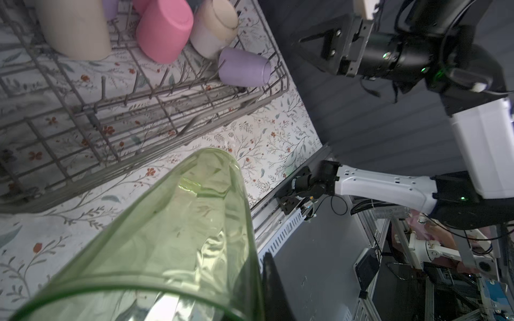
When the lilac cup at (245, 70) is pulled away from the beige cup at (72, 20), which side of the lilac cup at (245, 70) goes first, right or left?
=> right
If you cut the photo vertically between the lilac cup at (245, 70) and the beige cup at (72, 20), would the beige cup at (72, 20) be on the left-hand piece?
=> yes
